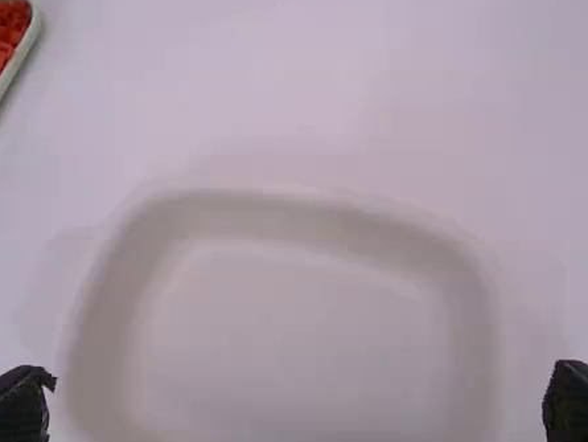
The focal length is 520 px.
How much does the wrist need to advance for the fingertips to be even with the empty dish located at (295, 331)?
13.6 centimetres
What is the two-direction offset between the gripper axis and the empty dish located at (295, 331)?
0.2 centimetres to the left, 9.9 centimetres down
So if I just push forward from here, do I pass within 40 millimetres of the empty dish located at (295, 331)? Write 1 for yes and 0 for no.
0
